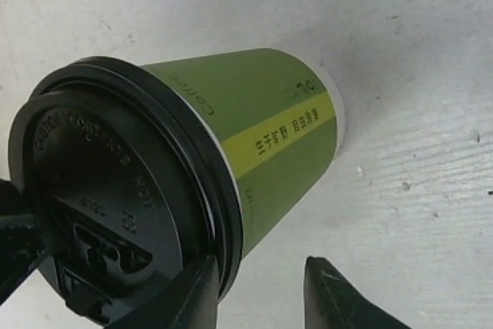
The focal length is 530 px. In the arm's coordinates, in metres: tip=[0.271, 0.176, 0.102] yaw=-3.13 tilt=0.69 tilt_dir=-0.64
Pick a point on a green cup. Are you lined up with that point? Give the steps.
Green cup: at (266, 142)
Going straight down, the gripper lands at: (393, 152)
Offset right in the image ≈ -0.017 m
Offset up in the image ≈ 0.024 m
Image right, in the arm's axes = (cos(yaw), sin(yaw)) = (cos(-3.13), sin(-3.13)) = (-1.000, -0.012)
Image up, in the arm's axes = (-sin(yaw), cos(yaw)) = (0.012, -1.000)
Move = offset right × image right + offset up × image up = -0.017 × (-1.000, -0.012) + 0.024 × (0.012, -1.000) = (0.017, -0.024) m
Goal = tip + move = (0.271, 0.176) + (0.017, -0.024) = (0.288, 0.152) m
Length of the move = √(0.017² + (-0.024)²) = 0.029 m
Lined up (within 0.02 m)? 0.029 ≥ 0.02, so no
